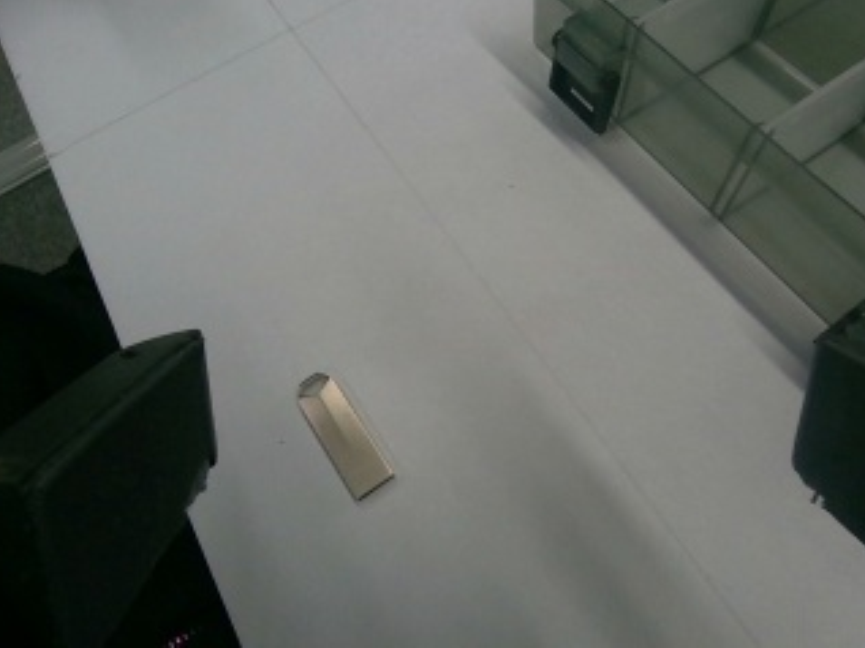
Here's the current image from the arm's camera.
the clip at <344, 436> depth (from camera): 7 inches
